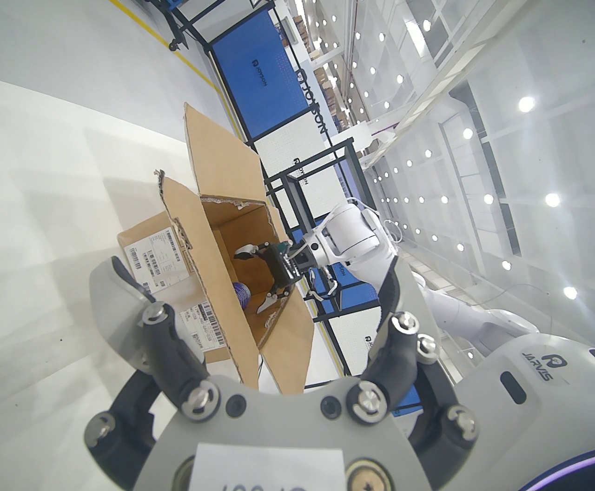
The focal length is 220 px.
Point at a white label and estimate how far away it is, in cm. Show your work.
Position in the image: (155, 260)
Endpoints: (146, 237), (167, 286)
Size in the image = sqrt((167 - 146)^2 + (286 - 237)^2) = 53 px
Actual size: about 7.6 cm
Depth = focal length * actual size / size in the image = 220 * 7.6 / 53 = 31.5 cm
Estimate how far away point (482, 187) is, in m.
4.148
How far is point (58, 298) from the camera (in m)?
0.241
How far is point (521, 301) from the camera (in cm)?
395.5
